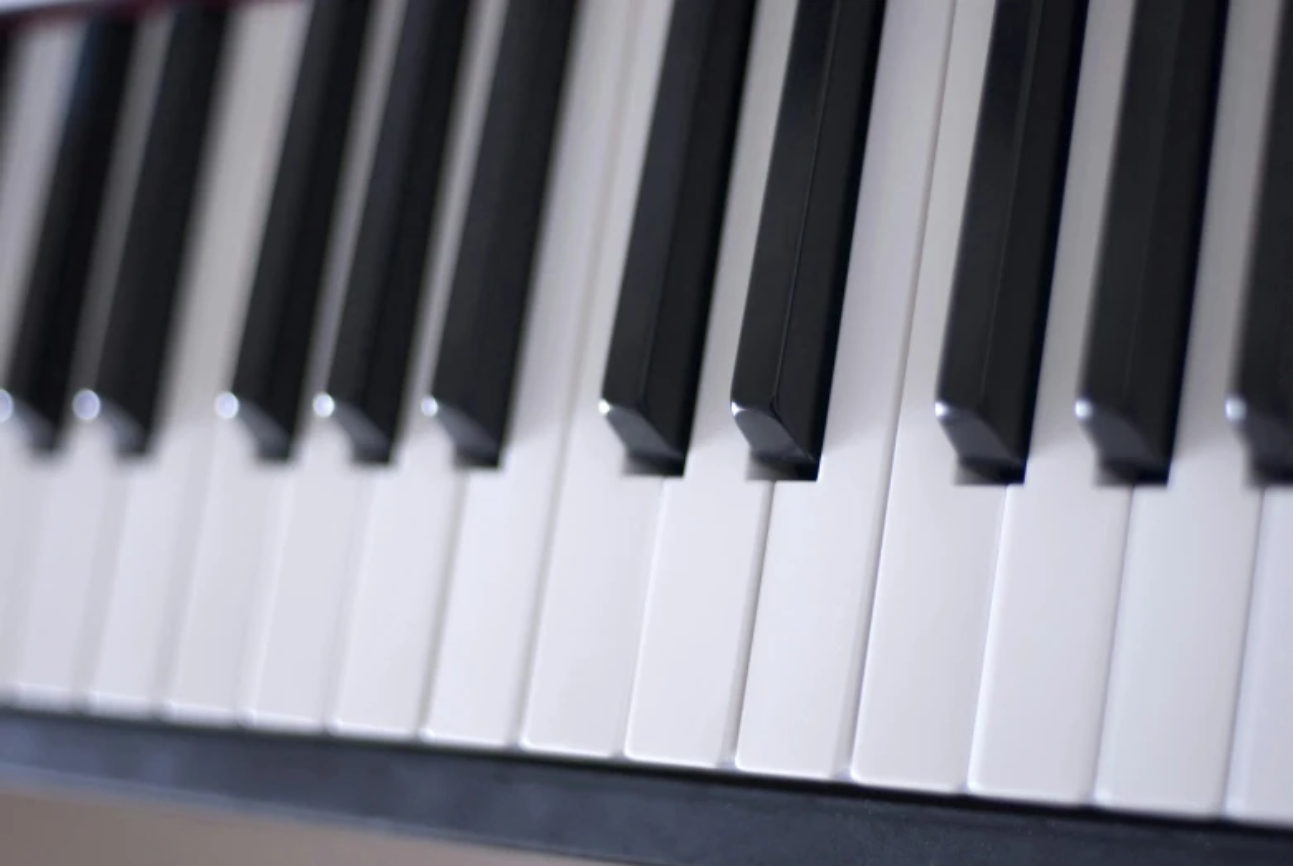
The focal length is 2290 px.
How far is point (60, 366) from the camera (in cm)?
42.9
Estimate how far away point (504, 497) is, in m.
0.365
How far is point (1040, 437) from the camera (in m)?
0.324
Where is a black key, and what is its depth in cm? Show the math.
Location: (158, 227)
Opposite edges: (121, 449), (201, 5)
Size in the image = sqrt((201 - 121)^2 + (449 - 5)^2) = 451 px
True size: about 8.3 cm
Depth = focal length * true size / size in the image = 2290 * 8.3 / 451 = 42.1 cm
